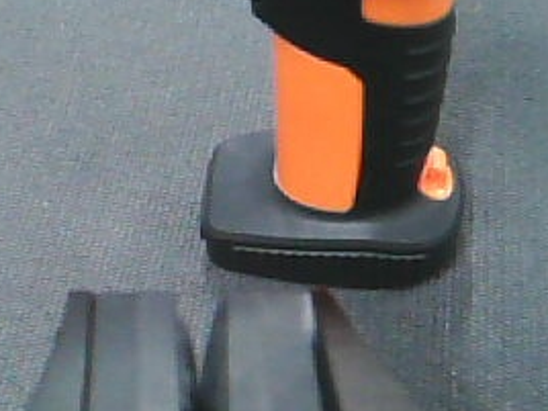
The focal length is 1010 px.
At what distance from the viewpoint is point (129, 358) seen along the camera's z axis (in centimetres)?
9.8

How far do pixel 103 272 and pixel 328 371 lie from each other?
0.228m

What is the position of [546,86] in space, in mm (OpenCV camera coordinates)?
(94, -42, 357)

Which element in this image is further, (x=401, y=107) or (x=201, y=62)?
(x=201, y=62)

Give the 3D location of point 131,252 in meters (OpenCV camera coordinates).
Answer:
(-0.045, 0.015, 0.321)

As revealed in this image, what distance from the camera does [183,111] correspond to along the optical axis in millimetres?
354

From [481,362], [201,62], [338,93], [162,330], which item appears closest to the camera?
[162,330]

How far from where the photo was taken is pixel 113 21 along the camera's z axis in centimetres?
38.2

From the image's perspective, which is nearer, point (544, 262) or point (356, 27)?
point (356, 27)

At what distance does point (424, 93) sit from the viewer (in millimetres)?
258

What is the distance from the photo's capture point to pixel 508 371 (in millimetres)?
296

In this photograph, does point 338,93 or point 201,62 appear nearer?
point 338,93

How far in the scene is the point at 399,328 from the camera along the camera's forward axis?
304mm

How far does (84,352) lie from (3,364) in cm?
21.3

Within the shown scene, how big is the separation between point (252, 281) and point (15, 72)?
0.126 m

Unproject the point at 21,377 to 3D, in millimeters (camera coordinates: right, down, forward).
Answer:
(-73, 50, 298)

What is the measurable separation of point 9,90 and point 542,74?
0.190 meters

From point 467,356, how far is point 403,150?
6.4 centimetres

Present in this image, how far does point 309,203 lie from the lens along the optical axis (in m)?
0.297

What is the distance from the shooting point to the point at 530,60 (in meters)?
0.364

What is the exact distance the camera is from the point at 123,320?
104mm

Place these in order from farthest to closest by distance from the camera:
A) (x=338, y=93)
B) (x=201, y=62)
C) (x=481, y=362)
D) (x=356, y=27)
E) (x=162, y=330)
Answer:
(x=201, y=62) > (x=481, y=362) > (x=338, y=93) > (x=356, y=27) > (x=162, y=330)

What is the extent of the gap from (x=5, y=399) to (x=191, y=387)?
0.695ft
